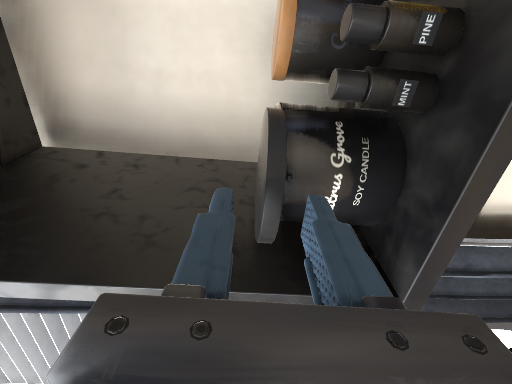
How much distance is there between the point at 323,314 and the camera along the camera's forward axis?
0.206ft

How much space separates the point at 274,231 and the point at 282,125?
0.07 metres

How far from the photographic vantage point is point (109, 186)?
0.961ft

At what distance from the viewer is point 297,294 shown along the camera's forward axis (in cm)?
18.7

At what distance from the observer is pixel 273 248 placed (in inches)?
8.94

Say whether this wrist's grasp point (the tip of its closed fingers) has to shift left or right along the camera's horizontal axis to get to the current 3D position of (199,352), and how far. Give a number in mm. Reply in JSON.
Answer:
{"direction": "left", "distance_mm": 19}

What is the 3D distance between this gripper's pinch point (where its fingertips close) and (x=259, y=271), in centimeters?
7.0

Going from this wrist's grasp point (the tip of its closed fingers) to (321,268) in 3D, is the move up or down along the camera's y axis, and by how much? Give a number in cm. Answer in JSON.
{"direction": "down", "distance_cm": 2.0}

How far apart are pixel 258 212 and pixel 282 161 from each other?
0.06 m

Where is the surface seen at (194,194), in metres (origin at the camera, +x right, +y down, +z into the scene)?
(-0.069, 0.003, 0.294)

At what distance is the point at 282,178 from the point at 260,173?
0.05 metres

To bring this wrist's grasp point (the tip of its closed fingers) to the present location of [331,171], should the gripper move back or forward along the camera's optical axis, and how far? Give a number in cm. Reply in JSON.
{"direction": "forward", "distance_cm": 3.7}

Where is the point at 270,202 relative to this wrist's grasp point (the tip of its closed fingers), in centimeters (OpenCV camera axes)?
(0.2, -0.5, 1.0)

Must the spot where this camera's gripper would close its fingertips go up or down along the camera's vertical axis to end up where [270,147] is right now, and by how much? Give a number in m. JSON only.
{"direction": "up", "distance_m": 0.039}

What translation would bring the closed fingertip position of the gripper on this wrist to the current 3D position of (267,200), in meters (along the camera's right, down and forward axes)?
(0.000, -0.007, 0.009)

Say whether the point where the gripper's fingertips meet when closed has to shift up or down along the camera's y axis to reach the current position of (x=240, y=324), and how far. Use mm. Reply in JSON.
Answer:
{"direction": "down", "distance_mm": 17}

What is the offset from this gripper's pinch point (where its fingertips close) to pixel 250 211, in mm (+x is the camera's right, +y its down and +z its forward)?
(-13, 8, 121)

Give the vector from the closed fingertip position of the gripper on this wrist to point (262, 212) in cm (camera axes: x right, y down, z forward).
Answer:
(-0.3, 0.1, 1.5)

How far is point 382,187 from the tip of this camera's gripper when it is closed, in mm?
97

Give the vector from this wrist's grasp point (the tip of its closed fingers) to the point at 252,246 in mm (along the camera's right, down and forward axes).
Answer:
(-10, 35, 74)
